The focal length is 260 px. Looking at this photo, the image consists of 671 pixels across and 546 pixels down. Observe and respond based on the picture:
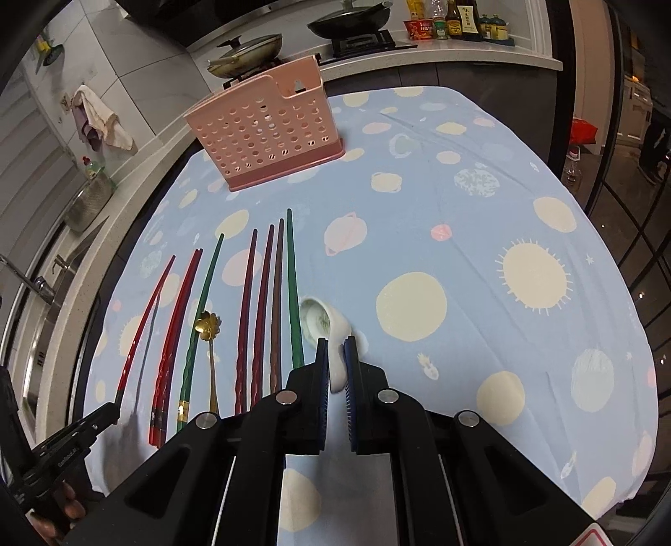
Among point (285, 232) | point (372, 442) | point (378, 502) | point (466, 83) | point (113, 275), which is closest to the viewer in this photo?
point (372, 442)

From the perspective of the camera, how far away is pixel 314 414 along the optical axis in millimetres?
73

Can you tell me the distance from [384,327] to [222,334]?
14.4 cm

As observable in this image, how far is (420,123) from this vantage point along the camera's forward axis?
0.328m

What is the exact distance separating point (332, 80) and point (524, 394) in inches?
31.87

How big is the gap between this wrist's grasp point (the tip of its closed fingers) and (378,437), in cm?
6.6

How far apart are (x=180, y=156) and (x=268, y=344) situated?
28.37 inches

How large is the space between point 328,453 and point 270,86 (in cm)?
35.6

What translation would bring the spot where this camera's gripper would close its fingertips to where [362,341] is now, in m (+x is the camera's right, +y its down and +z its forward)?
(0.017, 0.005, 0.049)

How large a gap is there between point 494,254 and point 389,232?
0.308 feet

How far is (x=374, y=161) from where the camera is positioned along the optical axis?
29.5cm

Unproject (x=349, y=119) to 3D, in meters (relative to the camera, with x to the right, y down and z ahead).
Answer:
(0.022, -0.287, 0.395)

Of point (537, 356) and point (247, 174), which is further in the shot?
point (247, 174)

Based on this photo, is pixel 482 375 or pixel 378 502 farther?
pixel 482 375

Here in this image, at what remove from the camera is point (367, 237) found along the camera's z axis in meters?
0.229

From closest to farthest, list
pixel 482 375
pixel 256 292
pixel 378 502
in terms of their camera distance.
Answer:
pixel 378 502
pixel 482 375
pixel 256 292

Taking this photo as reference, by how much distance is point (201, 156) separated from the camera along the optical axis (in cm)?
51.7

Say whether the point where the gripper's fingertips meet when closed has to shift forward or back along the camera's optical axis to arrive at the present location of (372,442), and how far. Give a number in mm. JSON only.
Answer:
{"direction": "back", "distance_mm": 65}

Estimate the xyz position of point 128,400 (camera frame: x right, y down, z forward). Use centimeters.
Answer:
(-24.0, 13.6, 20.4)

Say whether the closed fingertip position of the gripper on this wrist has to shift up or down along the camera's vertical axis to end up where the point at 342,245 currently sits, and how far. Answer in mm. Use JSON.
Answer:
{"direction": "up", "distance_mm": 69}

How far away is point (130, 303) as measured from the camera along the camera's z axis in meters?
0.294

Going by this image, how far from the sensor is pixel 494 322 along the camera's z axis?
155mm

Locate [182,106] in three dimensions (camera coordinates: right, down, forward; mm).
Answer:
(-658, -744, 768)

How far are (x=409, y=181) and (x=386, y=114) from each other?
0.217m

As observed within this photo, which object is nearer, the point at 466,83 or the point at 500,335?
the point at 500,335

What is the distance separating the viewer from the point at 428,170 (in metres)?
0.259

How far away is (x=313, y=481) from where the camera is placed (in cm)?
13.0
